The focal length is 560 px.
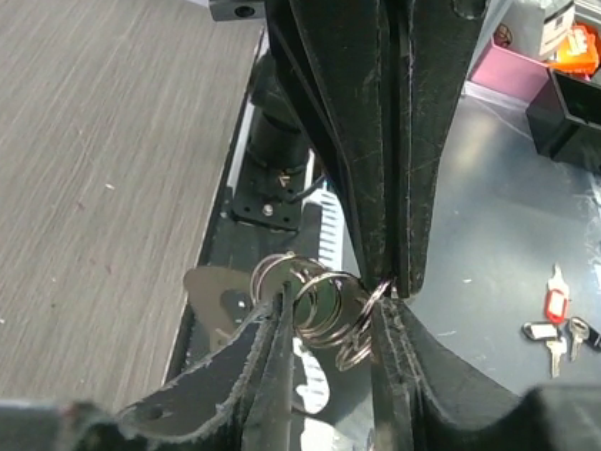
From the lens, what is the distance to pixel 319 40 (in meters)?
0.110

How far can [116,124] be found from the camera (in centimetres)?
59.4

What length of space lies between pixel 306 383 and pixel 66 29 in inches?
19.23

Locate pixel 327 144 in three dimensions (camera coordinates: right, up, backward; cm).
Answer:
(0.7, 2.1, -14.4)

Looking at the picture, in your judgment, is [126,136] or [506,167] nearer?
[126,136]

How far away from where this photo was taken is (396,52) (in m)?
0.115

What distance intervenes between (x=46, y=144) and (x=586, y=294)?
609mm

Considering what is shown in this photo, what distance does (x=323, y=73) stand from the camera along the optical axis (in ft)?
0.375

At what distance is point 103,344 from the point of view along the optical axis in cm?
44.7

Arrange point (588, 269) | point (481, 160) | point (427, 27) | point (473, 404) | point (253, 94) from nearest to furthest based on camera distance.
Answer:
point (473, 404)
point (427, 27)
point (253, 94)
point (588, 269)
point (481, 160)

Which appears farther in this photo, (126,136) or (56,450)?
(126,136)

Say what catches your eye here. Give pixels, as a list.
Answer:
- keyring (319, 303)

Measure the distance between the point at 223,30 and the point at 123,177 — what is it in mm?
299

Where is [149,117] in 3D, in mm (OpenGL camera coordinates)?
(-160, 115, -614)

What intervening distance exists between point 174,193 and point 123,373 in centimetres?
19.0

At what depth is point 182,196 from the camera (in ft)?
1.841

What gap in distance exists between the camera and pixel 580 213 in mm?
736

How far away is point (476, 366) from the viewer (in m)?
0.533
